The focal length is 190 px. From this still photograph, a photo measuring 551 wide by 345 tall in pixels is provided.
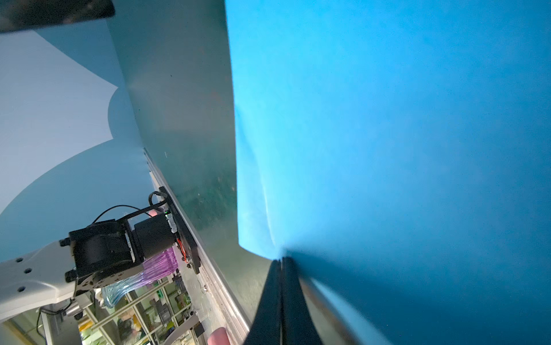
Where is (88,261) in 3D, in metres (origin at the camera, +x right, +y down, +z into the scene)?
(-0.264, 0.132, 0.269)

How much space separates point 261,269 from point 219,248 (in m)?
0.091

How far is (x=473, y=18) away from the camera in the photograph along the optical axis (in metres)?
0.033

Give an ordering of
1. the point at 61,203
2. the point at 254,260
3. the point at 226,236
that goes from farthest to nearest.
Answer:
the point at 61,203
the point at 226,236
the point at 254,260

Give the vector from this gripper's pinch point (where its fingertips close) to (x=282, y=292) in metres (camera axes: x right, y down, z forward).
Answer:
(0.003, -0.005, -0.023)

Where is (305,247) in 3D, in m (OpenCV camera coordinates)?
(0.012, 0.035, 0.082)

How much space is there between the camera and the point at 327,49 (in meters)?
0.045

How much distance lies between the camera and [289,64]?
0.052 metres

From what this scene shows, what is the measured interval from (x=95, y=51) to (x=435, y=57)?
631 millimetres

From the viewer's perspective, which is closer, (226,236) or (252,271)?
(252,271)

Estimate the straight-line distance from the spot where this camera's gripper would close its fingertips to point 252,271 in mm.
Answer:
57

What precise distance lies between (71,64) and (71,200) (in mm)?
312

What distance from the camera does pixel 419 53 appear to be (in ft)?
0.123

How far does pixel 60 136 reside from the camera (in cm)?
44.5

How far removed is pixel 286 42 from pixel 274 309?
0.251ft

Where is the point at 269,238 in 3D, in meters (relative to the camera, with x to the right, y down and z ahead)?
(-0.004, 0.038, 0.101)

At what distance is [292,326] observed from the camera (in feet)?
0.192

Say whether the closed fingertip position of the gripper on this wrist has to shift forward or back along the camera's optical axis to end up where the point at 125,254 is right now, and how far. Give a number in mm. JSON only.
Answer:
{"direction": "forward", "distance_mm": 201}

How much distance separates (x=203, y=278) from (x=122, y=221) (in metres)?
0.166

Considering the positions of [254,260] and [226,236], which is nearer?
[254,260]

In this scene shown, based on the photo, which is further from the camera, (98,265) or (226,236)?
(98,265)

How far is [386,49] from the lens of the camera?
39mm

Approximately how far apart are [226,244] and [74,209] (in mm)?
594

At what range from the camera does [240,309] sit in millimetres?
201

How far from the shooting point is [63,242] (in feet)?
0.869

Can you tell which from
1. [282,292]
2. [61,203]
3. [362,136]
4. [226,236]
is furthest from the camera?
[61,203]

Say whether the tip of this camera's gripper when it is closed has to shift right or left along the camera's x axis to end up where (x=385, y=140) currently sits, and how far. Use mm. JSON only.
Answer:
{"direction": "right", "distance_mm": 25}
